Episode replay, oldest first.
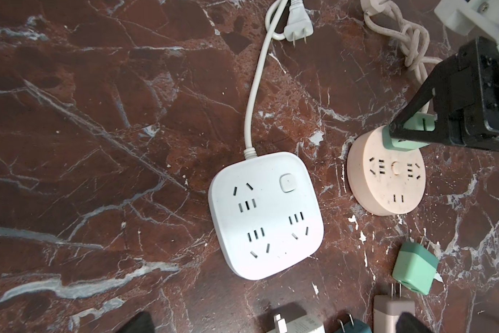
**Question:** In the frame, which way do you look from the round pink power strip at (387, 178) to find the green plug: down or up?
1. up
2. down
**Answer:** 2

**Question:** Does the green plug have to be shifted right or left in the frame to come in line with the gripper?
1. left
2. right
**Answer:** 1

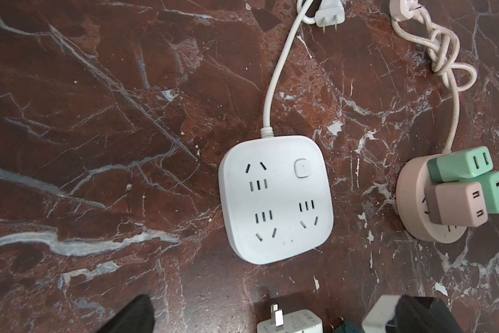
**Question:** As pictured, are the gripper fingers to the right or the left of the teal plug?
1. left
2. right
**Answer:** 1

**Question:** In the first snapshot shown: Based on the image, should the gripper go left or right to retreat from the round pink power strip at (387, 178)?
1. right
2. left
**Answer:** 2

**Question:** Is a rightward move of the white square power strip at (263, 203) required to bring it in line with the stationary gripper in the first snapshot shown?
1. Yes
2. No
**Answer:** 1

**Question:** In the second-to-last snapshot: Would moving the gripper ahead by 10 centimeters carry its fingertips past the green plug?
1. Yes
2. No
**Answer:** 2

